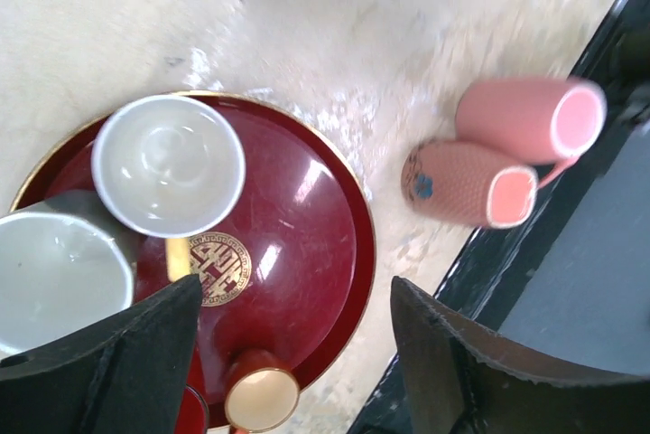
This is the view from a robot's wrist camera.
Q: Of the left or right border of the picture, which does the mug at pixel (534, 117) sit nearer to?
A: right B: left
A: A
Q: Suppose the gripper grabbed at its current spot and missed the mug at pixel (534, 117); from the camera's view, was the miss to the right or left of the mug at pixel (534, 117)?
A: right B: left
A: B
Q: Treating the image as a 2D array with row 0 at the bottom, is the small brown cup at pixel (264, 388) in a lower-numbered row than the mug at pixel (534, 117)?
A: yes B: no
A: A
